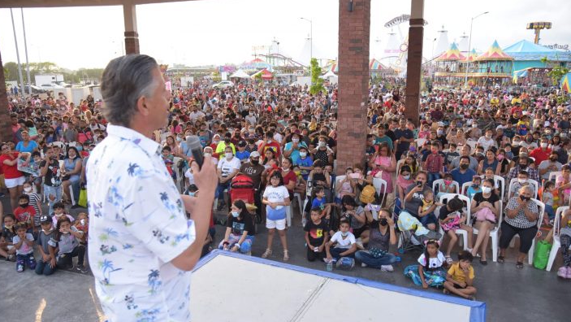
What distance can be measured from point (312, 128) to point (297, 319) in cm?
812

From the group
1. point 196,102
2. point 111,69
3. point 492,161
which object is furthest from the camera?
point 196,102

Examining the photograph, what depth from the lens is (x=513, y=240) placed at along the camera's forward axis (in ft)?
20.2

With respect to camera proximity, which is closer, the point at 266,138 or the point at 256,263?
the point at 256,263

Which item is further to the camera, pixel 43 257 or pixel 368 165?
pixel 368 165

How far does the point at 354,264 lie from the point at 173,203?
15.7ft

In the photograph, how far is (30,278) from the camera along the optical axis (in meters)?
5.40

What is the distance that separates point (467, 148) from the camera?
24.6ft

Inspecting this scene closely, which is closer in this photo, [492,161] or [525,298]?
[525,298]

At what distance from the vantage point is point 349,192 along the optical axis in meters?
6.75

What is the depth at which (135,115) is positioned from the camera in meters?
1.24

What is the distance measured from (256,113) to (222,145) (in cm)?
771

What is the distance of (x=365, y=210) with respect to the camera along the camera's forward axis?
238 inches

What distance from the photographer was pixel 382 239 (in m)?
5.59

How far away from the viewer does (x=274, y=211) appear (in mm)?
6009

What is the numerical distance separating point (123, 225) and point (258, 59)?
45078 millimetres

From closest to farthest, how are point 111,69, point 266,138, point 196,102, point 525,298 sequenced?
point 111,69 → point 525,298 → point 266,138 → point 196,102

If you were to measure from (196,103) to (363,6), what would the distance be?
12.3 m

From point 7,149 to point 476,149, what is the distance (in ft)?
30.3

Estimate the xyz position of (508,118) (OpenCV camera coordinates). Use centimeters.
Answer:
(727, -139, 1312)

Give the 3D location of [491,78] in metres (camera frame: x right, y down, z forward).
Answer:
(25.30, -10.11, 49.45)

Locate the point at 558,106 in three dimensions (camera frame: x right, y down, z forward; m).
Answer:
(12.11, -2.43, 17.90)

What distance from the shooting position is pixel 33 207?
6.52 meters
